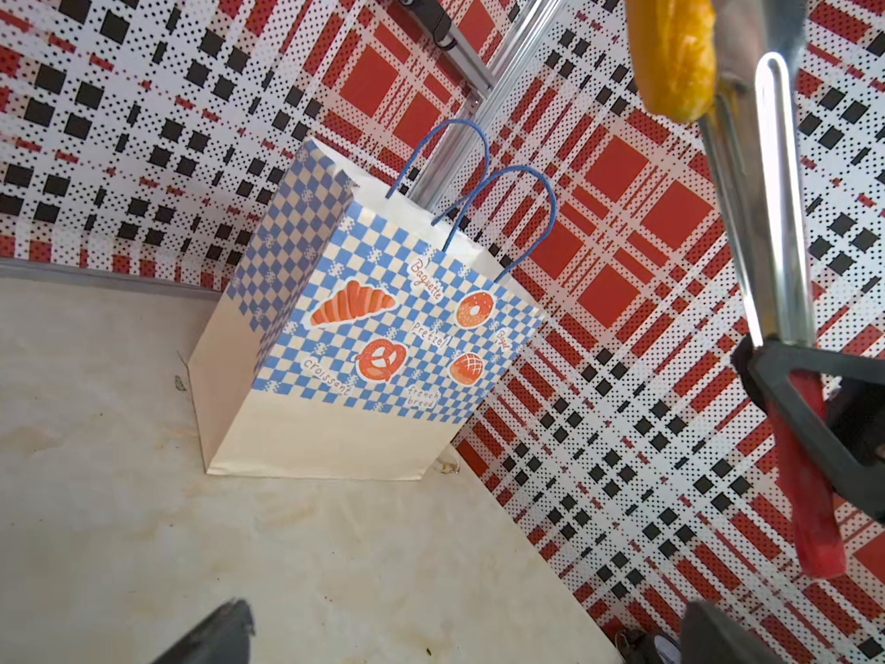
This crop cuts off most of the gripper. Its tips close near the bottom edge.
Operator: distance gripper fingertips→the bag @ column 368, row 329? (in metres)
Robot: Straight-line range from the fingertips to the bag @ column 368, row 329: 0.339 m.
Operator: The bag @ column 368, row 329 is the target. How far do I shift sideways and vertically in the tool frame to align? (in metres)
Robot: In the gripper frame, pointing the fingers straight at the bag @ column 368, row 329 calls for a shift of 0.082 m to the left and 0.066 m down.
